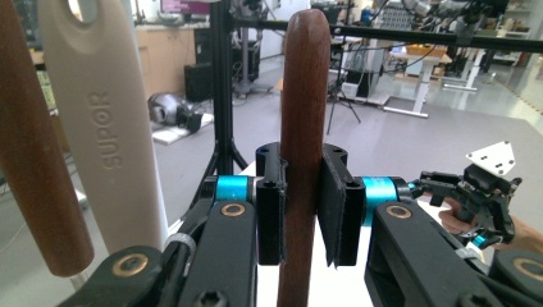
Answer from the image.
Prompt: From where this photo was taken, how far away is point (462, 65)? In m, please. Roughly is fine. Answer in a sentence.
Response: The distance from the camera to point (462, 65) is 4.99 m.

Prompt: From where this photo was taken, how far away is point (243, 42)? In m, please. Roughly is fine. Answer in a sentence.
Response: The distance from the camera to point (243, 42) is 3.69 m.

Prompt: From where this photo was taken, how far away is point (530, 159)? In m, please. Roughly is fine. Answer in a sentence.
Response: The distance from the camera to point (530, 159) is 2.41 m.

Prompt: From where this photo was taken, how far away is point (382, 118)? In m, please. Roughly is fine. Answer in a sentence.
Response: The distance from the camera to point (382, 118) is 3.13 m.

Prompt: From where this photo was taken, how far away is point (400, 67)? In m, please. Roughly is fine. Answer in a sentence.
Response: The distance from the camera to point (400, 67) is 4.94 m.

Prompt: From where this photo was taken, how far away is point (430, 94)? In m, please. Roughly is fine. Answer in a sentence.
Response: The distance from the camera to point (430, 94) is 4.29 m.

